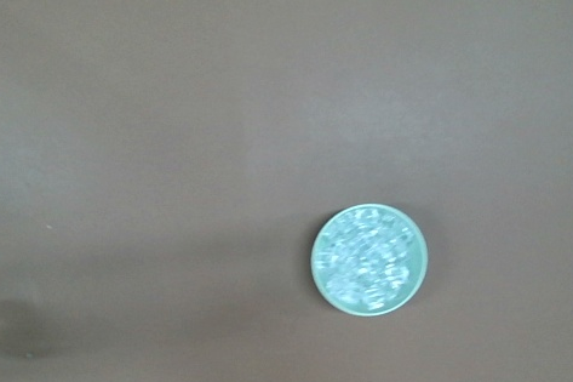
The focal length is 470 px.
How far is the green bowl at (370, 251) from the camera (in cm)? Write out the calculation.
Physical size ≈ 13.9 cm
Edge pixels: (311, 260), (428, 260)
Apparent size = 428 - 311 = 117 px
Depth = focal length · physical size / apparent size = 470 · 13.9 / 117 = 55.8 cm
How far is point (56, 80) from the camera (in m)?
0.575
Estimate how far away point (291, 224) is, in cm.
60.2
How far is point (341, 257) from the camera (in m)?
0.573
